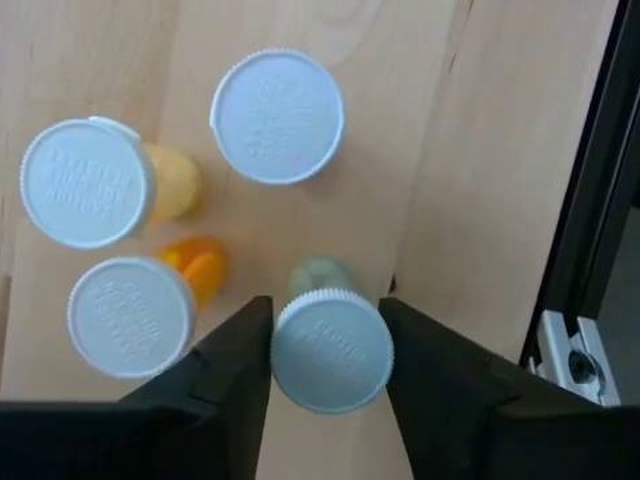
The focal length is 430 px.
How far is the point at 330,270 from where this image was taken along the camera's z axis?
0.491 feet

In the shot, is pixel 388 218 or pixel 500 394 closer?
pixel 500 394

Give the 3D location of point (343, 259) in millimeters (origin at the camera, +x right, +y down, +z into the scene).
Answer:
(8, 7, 158)

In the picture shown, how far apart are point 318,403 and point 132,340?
0.137ft

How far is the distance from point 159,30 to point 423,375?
0.137 meters

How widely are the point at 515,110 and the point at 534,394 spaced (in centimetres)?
12.1

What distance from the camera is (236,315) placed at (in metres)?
0.090

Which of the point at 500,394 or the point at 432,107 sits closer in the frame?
the point at 500,394

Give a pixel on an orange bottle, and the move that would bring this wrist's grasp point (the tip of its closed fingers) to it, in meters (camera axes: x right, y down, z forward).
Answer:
[136, 307], offset (-0.042, -0.006, -0.020)

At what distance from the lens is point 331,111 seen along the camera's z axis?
83 millimetres

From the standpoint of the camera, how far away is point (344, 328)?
0.088m

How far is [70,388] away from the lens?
15.9 cm

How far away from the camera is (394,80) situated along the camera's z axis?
0.151 m

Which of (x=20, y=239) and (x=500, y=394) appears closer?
(x=500, y=394)

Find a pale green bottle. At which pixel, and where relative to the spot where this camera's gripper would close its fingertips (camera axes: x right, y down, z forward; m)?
(332, 350), offset (-0.001, 0.003, -0.021)

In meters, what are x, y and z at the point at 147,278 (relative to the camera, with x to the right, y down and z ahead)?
(-0.037, 0.008, 0.089)

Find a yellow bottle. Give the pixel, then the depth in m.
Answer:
(94, 186), 0.086 m

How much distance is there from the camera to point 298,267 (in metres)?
0.155

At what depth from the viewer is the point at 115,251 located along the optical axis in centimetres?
15.3

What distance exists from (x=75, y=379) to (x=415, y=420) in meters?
0.136
